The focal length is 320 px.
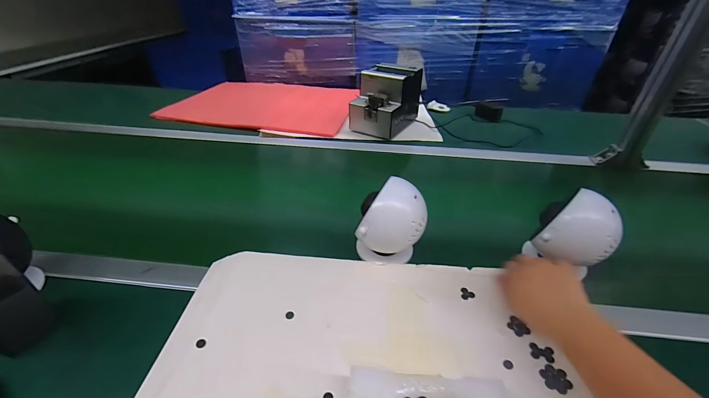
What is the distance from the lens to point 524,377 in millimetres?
342

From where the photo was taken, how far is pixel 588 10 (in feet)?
3.211

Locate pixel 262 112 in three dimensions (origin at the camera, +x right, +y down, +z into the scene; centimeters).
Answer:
(-29.0, -27.3, 100.3)

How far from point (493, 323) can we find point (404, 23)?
38.68 inches

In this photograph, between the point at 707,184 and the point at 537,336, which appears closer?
the point at 537,336

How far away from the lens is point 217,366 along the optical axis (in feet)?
1.127

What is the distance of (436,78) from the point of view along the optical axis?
3.723 ft

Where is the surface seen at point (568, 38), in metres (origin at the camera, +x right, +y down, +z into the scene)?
(0.677, -0.507, 1.001)

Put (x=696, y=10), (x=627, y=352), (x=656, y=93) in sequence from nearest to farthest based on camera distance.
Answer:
(x=627, y=352), (x=696, y=10), (x=656, y=93)

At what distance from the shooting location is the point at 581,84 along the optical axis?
112.4cm

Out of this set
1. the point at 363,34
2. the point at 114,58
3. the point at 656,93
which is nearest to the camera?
the point at 656,93

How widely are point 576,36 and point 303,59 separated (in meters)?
0.900

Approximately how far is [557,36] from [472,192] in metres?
0.559

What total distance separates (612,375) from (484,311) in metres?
0.141

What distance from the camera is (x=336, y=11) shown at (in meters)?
1.030

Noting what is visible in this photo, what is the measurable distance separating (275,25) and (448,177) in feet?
2.622

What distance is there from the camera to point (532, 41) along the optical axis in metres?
1.034

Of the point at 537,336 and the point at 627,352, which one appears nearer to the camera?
the point at 627,352

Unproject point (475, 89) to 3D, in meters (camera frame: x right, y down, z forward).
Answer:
(0.441, -0.399, 1.154)

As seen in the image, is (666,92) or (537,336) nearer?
(537,336)

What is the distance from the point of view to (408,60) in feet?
3.593

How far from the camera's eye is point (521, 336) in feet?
1.250

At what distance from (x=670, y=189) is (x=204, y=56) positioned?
255.6 centimetres
